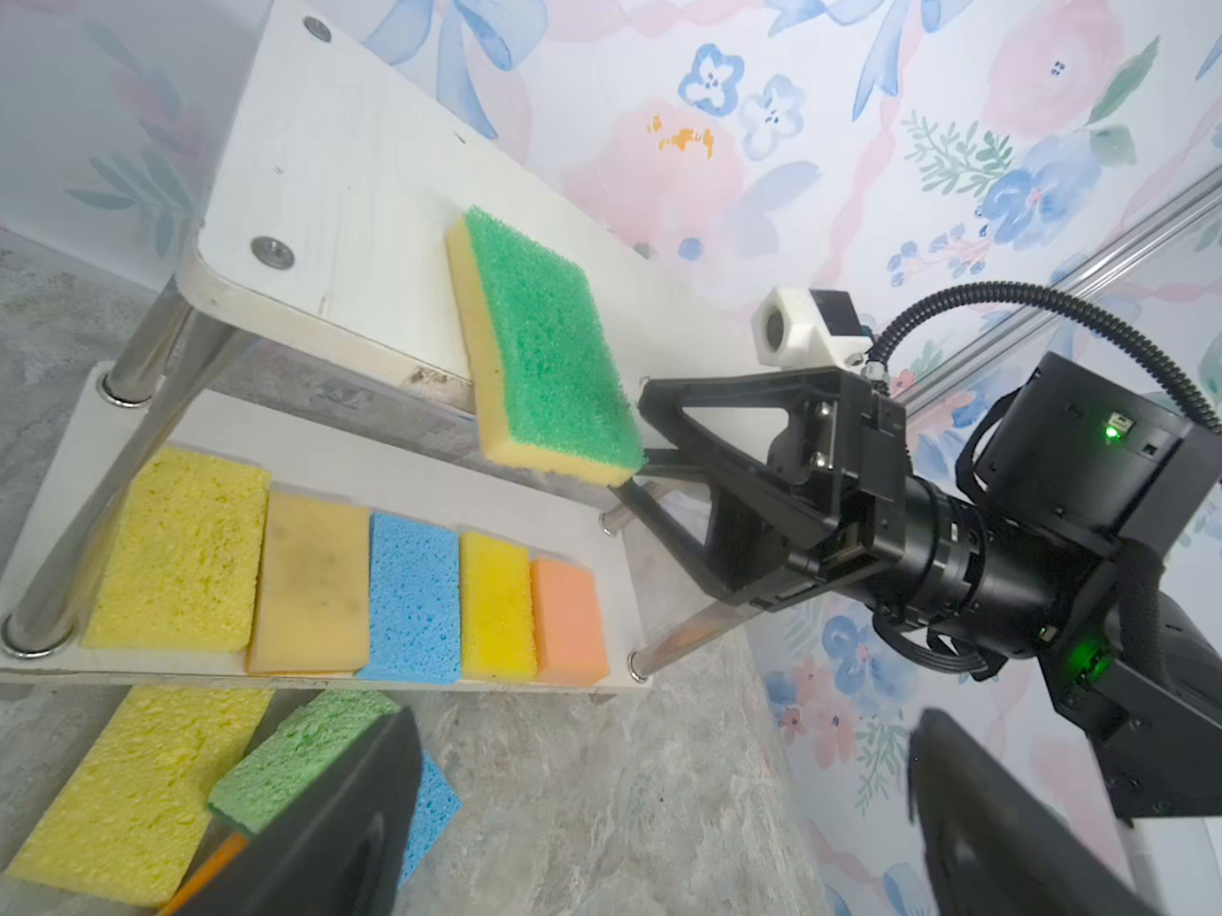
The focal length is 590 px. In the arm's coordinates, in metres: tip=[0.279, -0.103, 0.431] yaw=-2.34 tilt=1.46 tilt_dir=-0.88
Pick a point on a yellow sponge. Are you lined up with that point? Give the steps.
Yellow sponge: pixel (119, 832)
Spot straight below the gripper: below the image
Gap right in the image ≈ -0.017 m
Gap up in the image ≈ 0.096 m
Image right, in the arm's axes = (cos(yaw), sin(yaw)) = (cos(-2.34), sin(-2.34)) = (-0.696, -0.718)
Image up, in the arm's axes = (-sin(yaw), cos(yaw)) = (0.718, -0.696)
Move = gap right * image right + gap up * image up = -0.017 * (-0.696, -0.718) + 0.096 * (0.718, -0.696) = (0.081, -0.055) m
Target = tip + move = (0.279, -0.103) + (0.081, -0.055) = (0.360, -0.158) m
Distance to move = sqrt(0.081^2 + (-0.055)^2) = 0.098 m
Lined up (within 0.02 m)? 0.098 >= 0.02, so no
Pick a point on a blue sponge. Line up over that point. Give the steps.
Blue sponge: pixel (414, 551)
Spot straight below the gripper: below the image
Gap right in the image ≈ 0.057 m
Gap up in the image ≈ 0.286 m
Image right, in the arm's axes = (cos(yaw), sin(yaw)) = (cos(-2.34), sin(-2.34)) = (-0.696, -0.718)
Image up, in the arm's axes = (-sin(yaw), cos(yaw)) = (0.718, -0.696)
Move = gap right * image right + gap up * image up = 0.057 * (-0.696, -0.718) + 0.286 * (0.718, -0.696) = (0.166, -0.240) m
Target = tip + move = (0.279, -0.103) + (0.166, -0.240) = (0.445, -0.343) m
Distance to move = sqrt(0.166^2 + (-0.240)^2) = 0.292 m
Lined up to begin with (within 0.02 m)? 0.292 >= 0.02, so no
